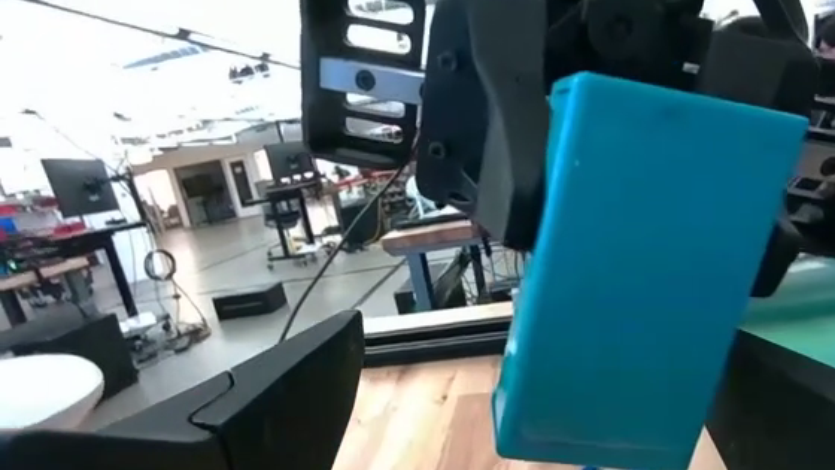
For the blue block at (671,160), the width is 33 mm.
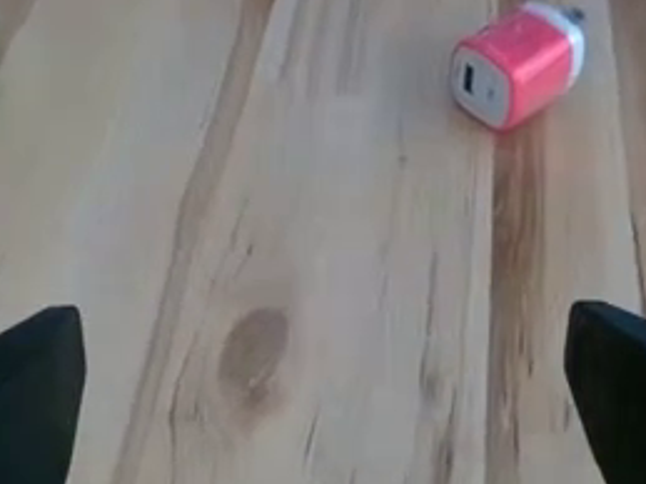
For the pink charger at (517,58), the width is 33 mm.
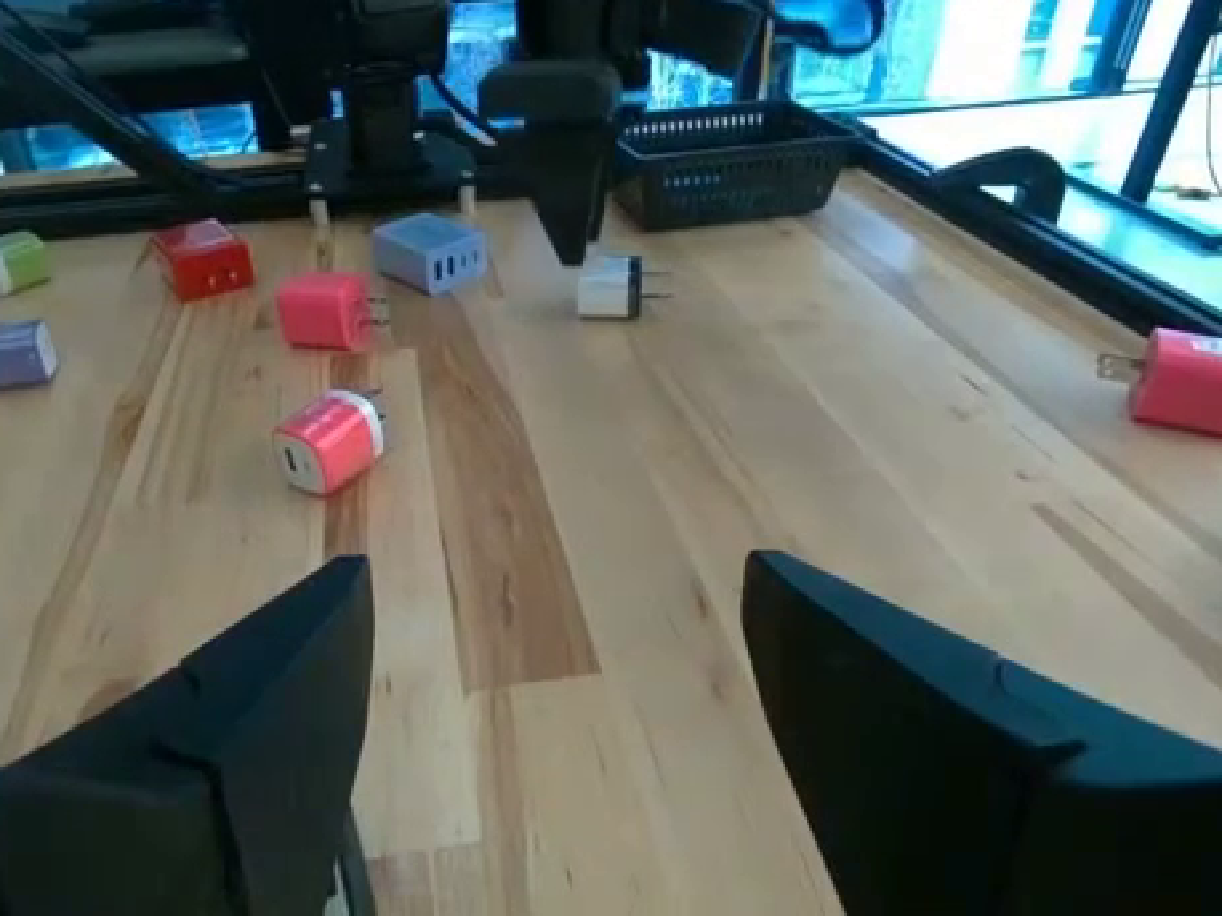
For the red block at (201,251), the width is 49 mm.
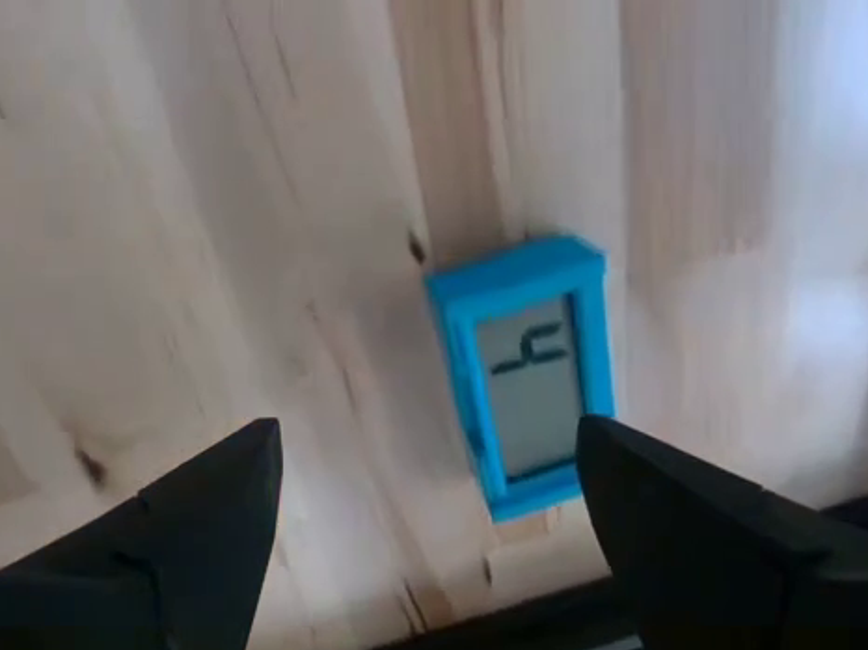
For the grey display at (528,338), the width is 21 mm.
